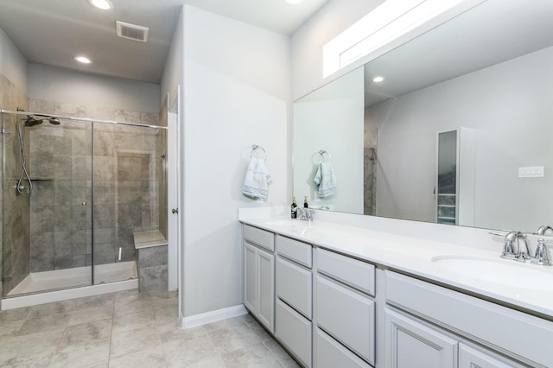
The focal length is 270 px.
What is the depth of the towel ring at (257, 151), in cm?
252.1
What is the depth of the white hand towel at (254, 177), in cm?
240.8
